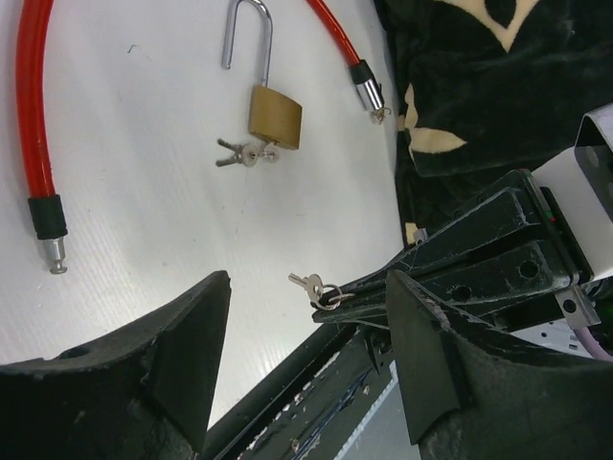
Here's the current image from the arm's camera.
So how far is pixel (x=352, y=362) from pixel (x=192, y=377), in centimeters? roughly 39.5 cm
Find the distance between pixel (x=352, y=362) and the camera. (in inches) roughly 18.4 in
